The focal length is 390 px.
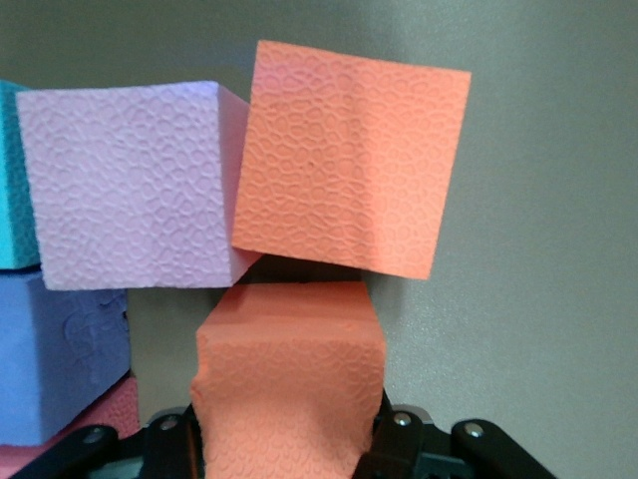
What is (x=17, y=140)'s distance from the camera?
0.403ft

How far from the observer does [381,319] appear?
180 mm

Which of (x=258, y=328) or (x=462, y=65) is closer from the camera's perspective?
(x=258, y=328)

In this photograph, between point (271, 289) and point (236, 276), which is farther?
point (271, 289)

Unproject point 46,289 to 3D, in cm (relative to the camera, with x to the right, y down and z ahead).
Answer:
(-9.6, 1.7, 13.3)

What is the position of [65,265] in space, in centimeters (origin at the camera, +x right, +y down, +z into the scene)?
(-7.6, 0.7, 11.4)

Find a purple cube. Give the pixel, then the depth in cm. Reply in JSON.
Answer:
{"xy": [60, 349], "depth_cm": 14.1}

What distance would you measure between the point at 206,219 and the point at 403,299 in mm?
103

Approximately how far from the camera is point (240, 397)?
0.112 meters

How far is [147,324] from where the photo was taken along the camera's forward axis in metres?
0.187

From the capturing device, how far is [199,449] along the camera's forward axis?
116 mm

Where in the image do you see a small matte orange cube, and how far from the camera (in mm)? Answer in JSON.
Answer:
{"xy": [289, 379], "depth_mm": 113}

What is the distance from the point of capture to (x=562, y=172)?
0.166m

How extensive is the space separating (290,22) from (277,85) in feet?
0.235

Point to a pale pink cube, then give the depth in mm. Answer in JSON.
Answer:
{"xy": [125, 185], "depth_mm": 110}

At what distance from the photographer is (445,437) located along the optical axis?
0.370 feet

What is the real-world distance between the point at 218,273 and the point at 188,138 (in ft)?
0.129

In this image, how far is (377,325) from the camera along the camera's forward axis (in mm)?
125

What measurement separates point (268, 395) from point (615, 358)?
165 mm

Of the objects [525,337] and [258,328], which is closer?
[258,328]
